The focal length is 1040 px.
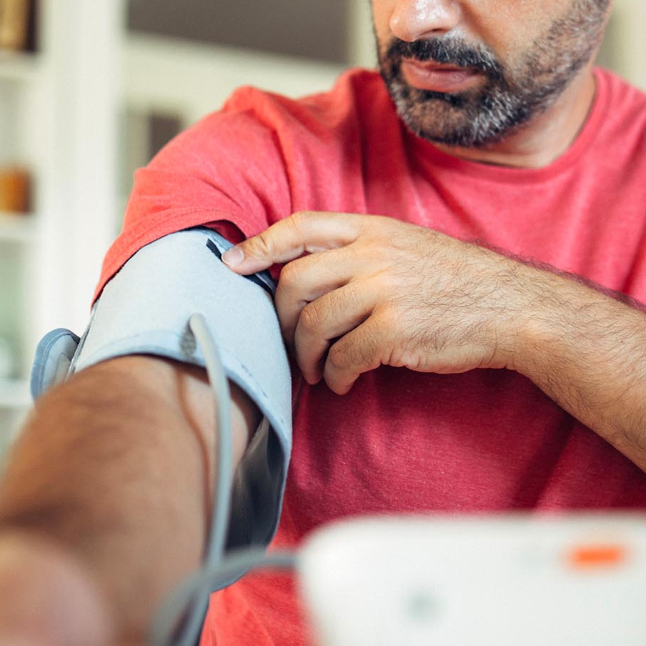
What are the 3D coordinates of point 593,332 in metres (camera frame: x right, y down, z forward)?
(0.23, 0.01, 0.89)

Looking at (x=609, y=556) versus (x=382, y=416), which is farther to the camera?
(x=382, y=416)

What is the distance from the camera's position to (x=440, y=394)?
3.37 ft

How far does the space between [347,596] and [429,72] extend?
0.84m

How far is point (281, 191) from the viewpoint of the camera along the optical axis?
103 centimetres

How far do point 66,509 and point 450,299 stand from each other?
48 centimetres

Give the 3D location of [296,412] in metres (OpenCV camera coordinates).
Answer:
(-0.03, 0.09, 1.01)

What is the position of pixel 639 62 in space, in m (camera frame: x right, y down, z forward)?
(1.74, -1.43, 5.70)

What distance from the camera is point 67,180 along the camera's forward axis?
3413mm

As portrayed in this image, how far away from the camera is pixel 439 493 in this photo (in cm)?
103

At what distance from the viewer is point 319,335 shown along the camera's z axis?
0.86m

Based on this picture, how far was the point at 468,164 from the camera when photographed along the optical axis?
45.5 inches

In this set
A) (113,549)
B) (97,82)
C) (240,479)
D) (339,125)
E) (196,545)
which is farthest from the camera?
(97,82)

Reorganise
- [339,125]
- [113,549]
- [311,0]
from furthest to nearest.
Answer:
1. [311,0]
2. [339,125]
3. [113,549]

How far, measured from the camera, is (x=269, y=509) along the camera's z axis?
2.33 ft

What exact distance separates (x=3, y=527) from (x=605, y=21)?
3.44 ft

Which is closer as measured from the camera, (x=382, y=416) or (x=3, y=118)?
(x=382, y=416)

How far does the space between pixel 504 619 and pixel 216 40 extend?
438 cm

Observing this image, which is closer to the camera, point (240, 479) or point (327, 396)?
point (240, 479)

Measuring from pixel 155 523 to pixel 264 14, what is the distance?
4.39 metres

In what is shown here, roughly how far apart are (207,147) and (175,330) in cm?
35

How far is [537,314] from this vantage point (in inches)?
34.7

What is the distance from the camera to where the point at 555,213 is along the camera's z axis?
1.15 m
